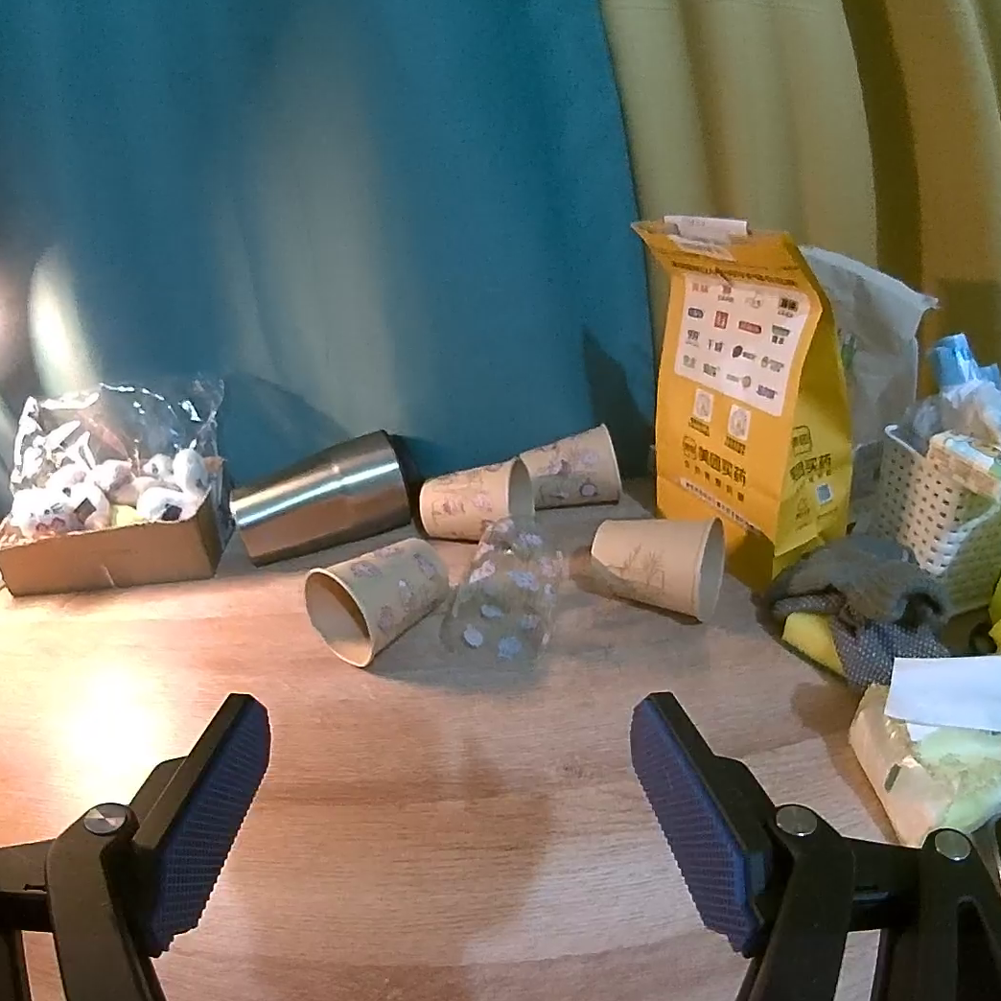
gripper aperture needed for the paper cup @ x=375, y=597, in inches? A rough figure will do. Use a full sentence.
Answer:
The width across the paper cup @ x=375, y=597 works out to 2 inches.
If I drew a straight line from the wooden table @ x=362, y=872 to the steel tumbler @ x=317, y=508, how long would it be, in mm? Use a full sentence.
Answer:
The wooden table @ x=362, y=872 and the steel tumbler @ x=317, y=508 are 315 millimetres apart.
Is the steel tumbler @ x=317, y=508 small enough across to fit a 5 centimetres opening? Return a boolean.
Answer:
False
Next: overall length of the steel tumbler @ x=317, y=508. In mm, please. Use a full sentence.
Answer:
Measured along its longest side, the steel tumbler @ x=317, y=508 is about 150 millimetres.
